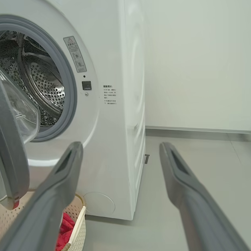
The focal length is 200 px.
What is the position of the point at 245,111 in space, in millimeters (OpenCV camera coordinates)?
(626, -70, 1073)

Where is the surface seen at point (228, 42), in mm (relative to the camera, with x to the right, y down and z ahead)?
(477, -384, 984)

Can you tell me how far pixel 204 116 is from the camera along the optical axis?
111.4 centimetres

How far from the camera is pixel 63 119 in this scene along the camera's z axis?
1.727 feet

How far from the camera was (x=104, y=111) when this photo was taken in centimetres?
48.3

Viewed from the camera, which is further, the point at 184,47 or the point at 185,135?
the point at 185,135

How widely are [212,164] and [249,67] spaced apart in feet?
1.64

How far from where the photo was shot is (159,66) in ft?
3.50

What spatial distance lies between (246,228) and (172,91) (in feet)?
2.37

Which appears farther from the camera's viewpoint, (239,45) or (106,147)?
(239,45)

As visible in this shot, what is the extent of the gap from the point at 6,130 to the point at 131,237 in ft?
1.63

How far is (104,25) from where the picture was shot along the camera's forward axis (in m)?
0.42

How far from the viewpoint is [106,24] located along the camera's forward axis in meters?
0.42

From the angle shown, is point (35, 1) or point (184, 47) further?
point (184, 47)

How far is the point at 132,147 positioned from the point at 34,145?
0.29 meters

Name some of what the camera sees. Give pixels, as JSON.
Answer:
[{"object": "perforated steel drum", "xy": [38, 78]}]

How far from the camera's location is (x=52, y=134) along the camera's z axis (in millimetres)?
551

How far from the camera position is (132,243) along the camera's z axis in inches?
22.03
